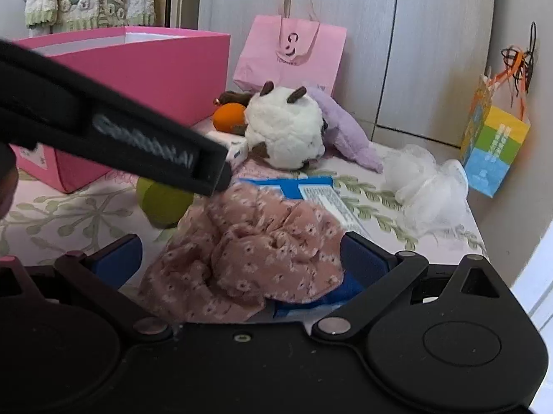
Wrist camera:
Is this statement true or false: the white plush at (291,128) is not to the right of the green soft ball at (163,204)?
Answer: False
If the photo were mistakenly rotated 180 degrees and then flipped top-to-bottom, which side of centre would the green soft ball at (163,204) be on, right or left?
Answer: Right
